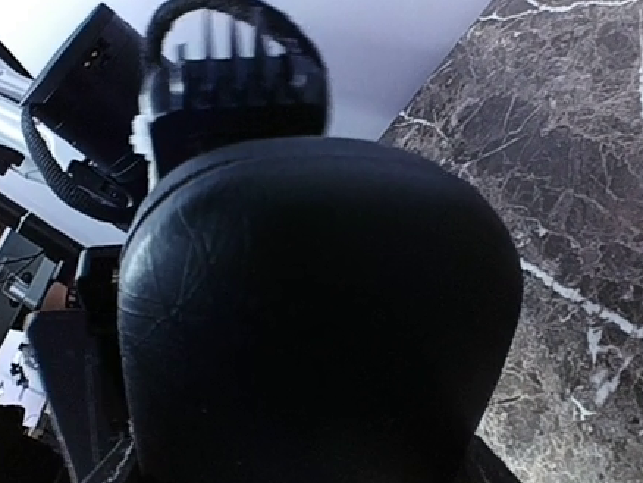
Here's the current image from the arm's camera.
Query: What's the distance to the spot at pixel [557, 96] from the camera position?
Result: Around 36.2 cm.
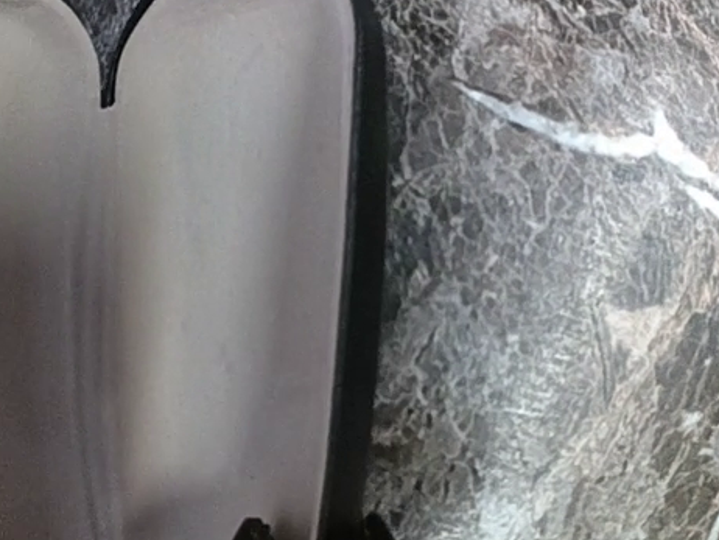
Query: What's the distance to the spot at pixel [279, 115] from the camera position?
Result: Around 9.3 cm.
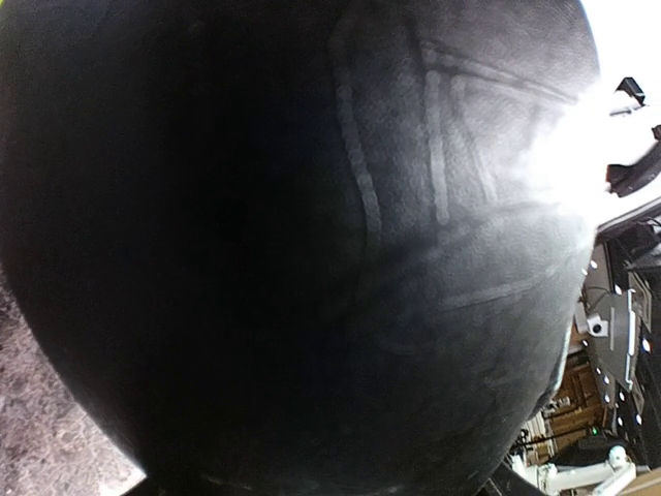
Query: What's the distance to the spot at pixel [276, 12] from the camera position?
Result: Around 3.3 cm.
